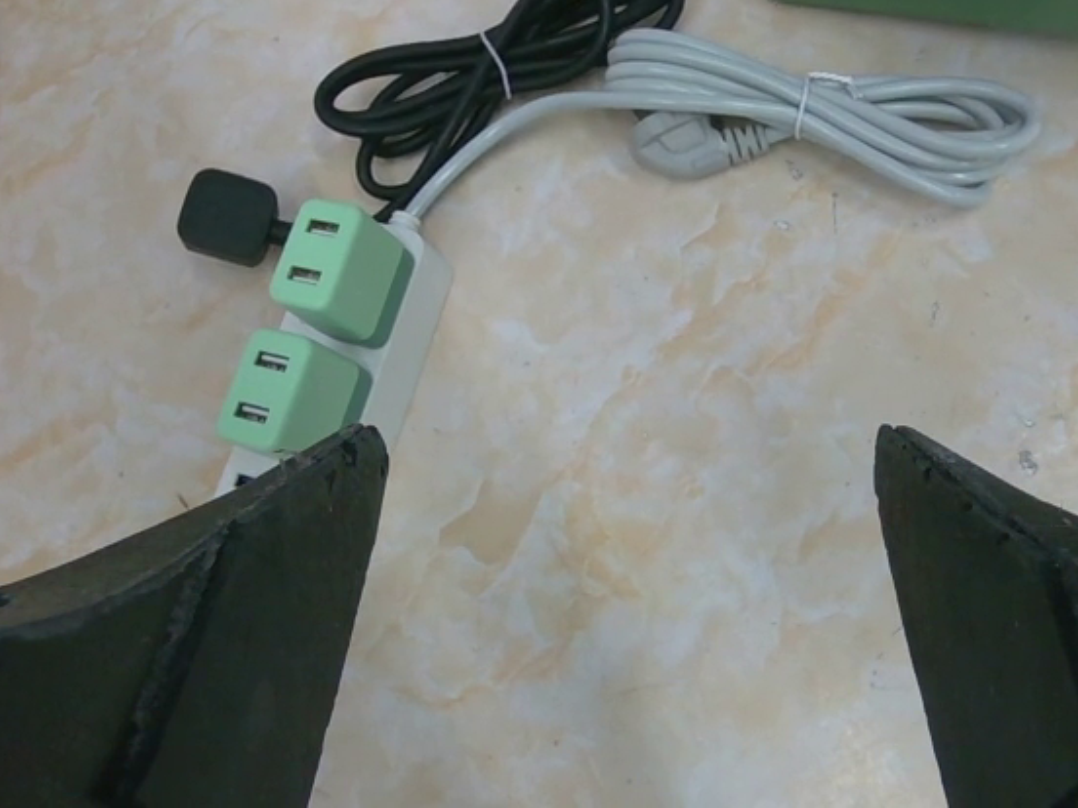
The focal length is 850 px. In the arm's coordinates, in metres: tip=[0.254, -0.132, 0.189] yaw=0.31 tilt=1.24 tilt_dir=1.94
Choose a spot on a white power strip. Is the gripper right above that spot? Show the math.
White power strip: pixel (391, 363)
Where the gripper would land: (718, 559)
Offset right in the picture ≈ -0.120 m
Offset up in the picture ≈ 0.073 m
Picture right, in the arm's axes = (cos(yaw), sin(yaw)) = (cos(0.31), sin(0.31)) = (0.952, 0.305)
Picture up, in the arm's axes = (-sin(yaw), cos(yaw)) = (-0.305, 0.952)
Move = offset right × picture right + offset up × picture up = -0.120 × (0.952, 0.305) + 0.073 × (-0.305, 0.952) = (-0.137, 0.033) m
Target = tip + move = (0.254, -0.132) + (-0.137, 0.033) = (0.117, -0.099) m
Length of the move = √((-0.137)² + 0.033²) = 0.141 m
Lined up (within 0.02 m)? 0.141 ≥ 0.02, so no
